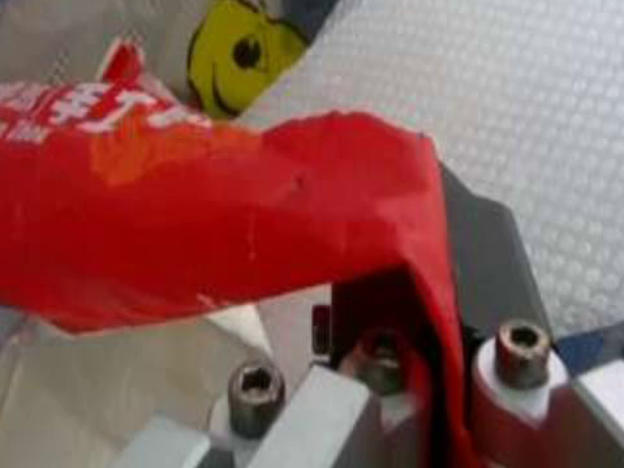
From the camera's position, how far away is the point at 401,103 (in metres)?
0.20

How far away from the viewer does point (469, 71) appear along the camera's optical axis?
0.624ft

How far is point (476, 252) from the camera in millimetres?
112

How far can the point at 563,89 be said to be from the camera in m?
0.17

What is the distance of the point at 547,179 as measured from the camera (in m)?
0.17

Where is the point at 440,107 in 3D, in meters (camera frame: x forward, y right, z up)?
(0.193, 0.040, 0.029)

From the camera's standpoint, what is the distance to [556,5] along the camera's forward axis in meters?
0.18

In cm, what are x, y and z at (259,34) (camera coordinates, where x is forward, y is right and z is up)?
(28.6, -2.3, 6.8)

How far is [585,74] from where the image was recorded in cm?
17.0

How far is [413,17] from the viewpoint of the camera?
210 millimetres

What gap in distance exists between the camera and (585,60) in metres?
0.17

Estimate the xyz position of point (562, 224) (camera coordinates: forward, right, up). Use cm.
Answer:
(16.2, 6.5, 0.2)
